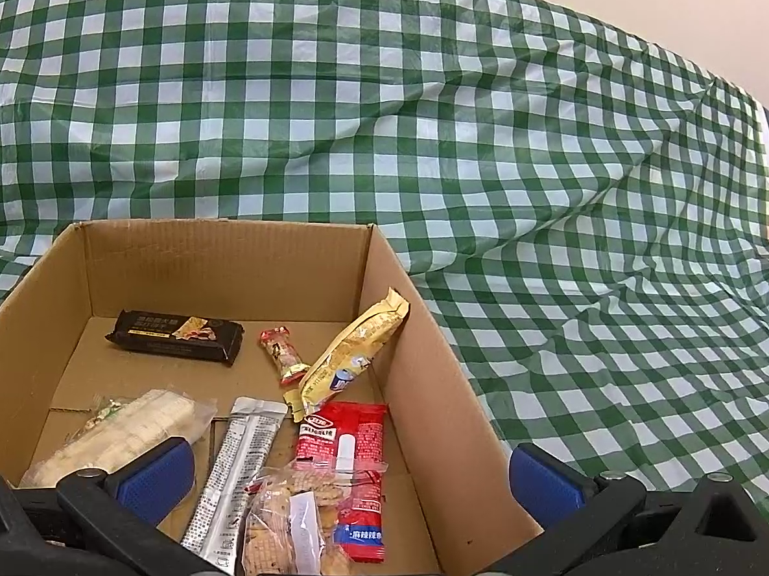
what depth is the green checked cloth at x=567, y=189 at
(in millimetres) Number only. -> 641
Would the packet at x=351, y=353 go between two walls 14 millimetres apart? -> No
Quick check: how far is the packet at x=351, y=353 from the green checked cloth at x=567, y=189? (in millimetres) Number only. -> 483
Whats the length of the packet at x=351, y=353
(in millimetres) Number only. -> 121
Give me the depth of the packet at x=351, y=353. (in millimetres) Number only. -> 354
